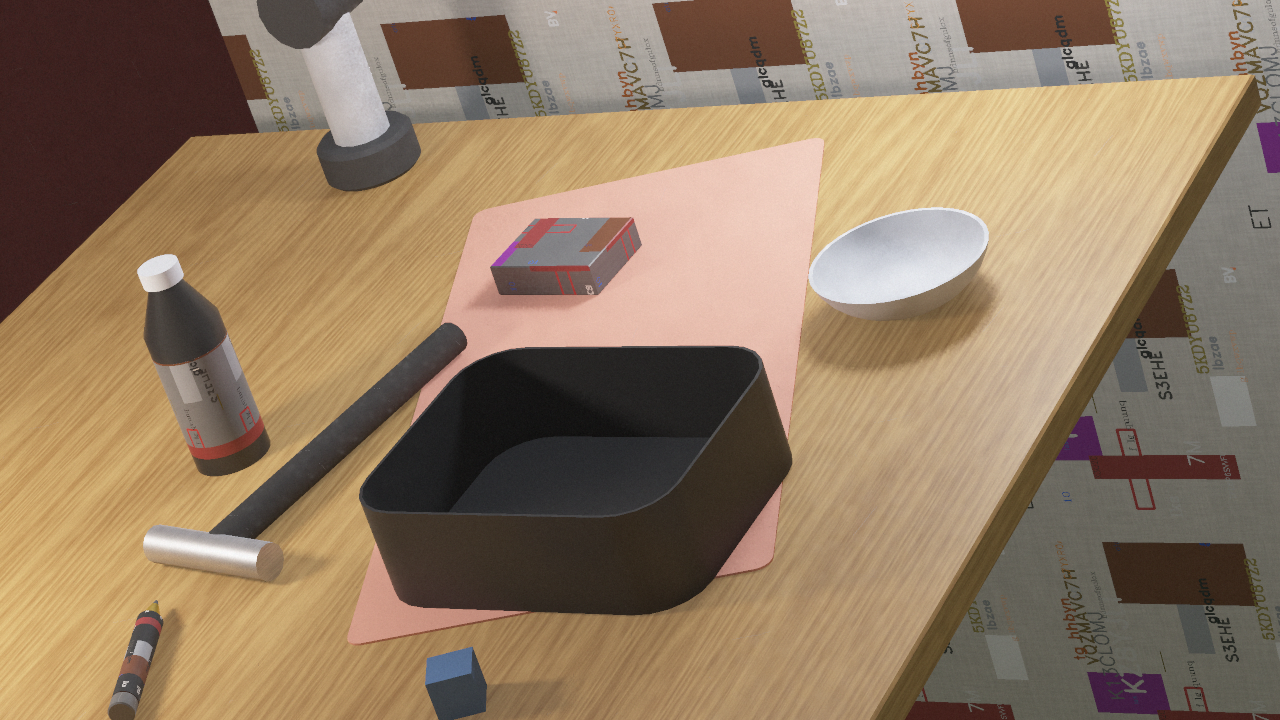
- Need depth of the bottle at pixel (200, 372) from the camera.
- 8.2 feet
- i need the depth for the marker at pixel (136, 664)
- 7.6 feet
- quick q: the hammer at pixel (300, 473) under 20 feet from the cam? Write 1 for yes and 0 for no.
- 1
- Distance of the spot at (546, 285) from the lens?
- 8.6 feet
- In this photo, does the spot at (185, 449) lie less than 4 feet from the point the shot was taken from? Write 1 for yes and 0 for no.
- 0
- Which lies at the greater depth: the spot at (717, 668) or the box at pixel (566, 256)?
- the box at pixel (566, 256)
